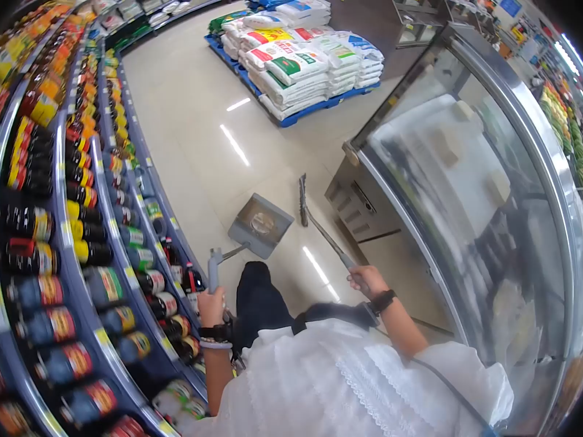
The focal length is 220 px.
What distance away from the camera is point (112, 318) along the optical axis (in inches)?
18.85

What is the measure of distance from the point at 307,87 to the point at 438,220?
3.843 ft

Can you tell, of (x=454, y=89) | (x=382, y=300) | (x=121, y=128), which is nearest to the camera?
(x=382, y=300)

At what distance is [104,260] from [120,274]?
0.274 ft

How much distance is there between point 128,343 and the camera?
484 millimetres

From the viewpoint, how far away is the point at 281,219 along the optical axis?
124.9 centimetres

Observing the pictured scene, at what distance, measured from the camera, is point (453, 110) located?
66.1 cm

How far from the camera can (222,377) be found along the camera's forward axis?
35.6cm

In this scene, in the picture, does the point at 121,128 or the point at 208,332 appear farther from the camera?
the point at 121,128

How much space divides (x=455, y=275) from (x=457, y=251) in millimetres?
87

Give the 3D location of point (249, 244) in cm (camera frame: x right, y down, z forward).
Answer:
(-21.8, 13.4, 114.7)

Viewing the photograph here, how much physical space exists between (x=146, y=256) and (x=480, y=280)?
145.2 cm

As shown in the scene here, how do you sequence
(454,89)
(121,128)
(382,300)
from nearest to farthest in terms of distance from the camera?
(382,300) < (454,89) < (121,128)

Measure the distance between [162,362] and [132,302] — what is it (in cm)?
24.4

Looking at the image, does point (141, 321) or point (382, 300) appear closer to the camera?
point (382, 300)

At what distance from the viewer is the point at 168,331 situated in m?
0.723

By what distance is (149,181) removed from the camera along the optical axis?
50.40 inches

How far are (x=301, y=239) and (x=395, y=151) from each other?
0.908 m

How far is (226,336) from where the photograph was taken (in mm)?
411

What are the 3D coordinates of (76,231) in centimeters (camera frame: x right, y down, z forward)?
(-73.3, 3.7, 49.6)

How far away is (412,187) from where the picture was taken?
67.6 centimetres

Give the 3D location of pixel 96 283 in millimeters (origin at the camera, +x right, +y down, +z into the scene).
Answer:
(-626, 205, 490)
